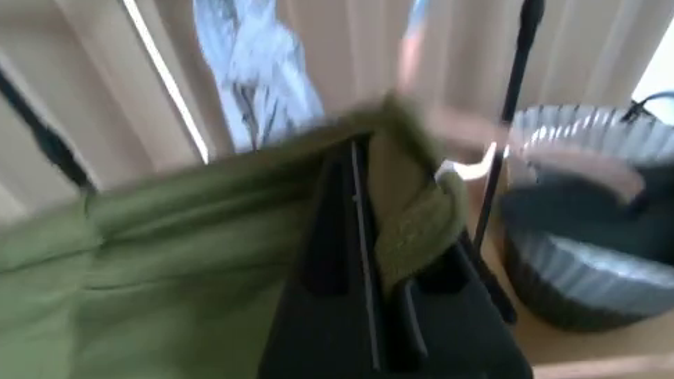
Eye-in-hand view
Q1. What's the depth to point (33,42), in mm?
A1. roughly 739 mm

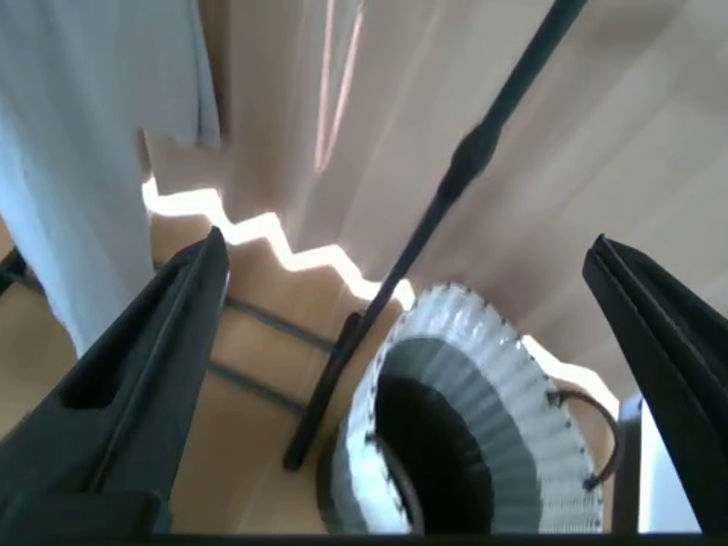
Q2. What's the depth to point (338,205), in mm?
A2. roughly 1093 mm

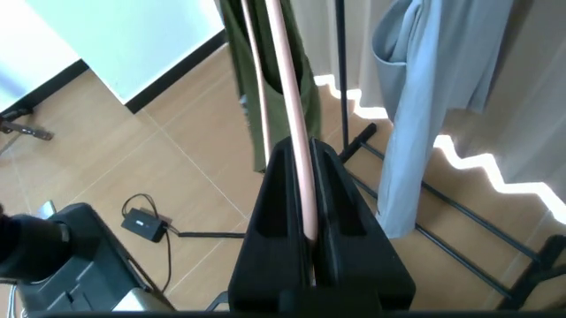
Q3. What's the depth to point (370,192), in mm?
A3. roughly 1127 mm

